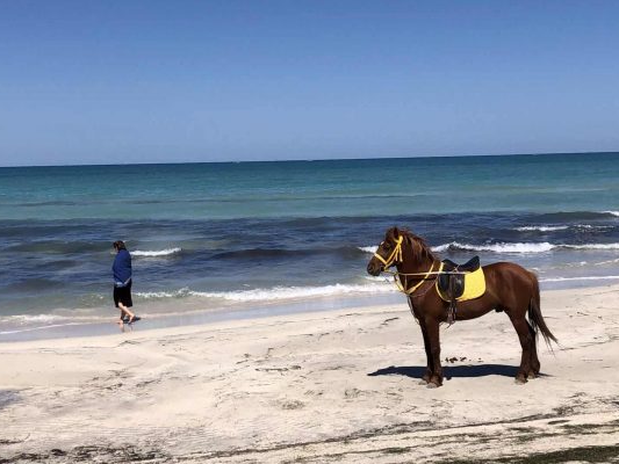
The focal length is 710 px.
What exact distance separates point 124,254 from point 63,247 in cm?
1407

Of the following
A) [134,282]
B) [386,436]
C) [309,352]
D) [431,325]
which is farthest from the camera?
[134,282]

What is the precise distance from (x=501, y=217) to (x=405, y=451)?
3092cm

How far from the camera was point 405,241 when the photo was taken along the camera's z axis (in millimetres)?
8734

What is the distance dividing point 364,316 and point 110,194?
177 feet

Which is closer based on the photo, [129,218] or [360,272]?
[360,272]

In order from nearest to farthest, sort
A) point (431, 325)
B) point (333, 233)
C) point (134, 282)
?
point (431, 325) → point (134, 282) → point (333, 233)

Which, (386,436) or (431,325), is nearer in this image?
(386,436)

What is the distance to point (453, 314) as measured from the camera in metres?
8.74

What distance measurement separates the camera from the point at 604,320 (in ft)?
39.6

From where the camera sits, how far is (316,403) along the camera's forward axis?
8281 mm

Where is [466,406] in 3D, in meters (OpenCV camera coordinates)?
(1.76, 1.96, 7.94)

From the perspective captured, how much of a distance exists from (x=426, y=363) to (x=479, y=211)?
30.7 metres

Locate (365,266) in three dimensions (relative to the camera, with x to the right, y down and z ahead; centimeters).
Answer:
(169, 104, 2151)

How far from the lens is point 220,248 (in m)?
26.3

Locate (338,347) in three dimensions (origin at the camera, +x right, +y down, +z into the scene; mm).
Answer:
(458, 1823, 11198)

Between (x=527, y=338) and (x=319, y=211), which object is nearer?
(x=527, y=338)

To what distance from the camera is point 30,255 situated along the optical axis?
83.3 ft

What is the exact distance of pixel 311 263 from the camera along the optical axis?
73.2 ft

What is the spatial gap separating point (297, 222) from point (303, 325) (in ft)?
74.9

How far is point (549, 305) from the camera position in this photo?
44.1ft

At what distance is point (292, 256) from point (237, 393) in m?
15.4

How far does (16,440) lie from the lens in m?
7.53
